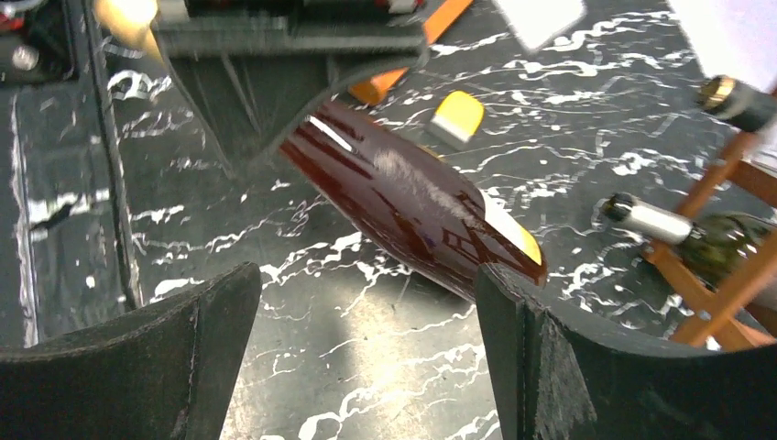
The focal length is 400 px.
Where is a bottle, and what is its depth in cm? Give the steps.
Pixel: (416, 208)
Edges: (386, 250), (449, 166)
Size in pixels = √((449 − 386)² + (250 − 166)²) = 105 px
Physical size ≈ 6.2 cm
Distance from the camera = focal length × physical size / size in pixels = 400 × 6.2 / 105 = 23.6 cm
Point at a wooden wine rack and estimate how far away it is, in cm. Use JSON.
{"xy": [716, 307], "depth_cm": 32.2}
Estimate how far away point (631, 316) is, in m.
0.41
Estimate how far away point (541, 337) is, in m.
0.09
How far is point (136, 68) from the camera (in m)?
0.38
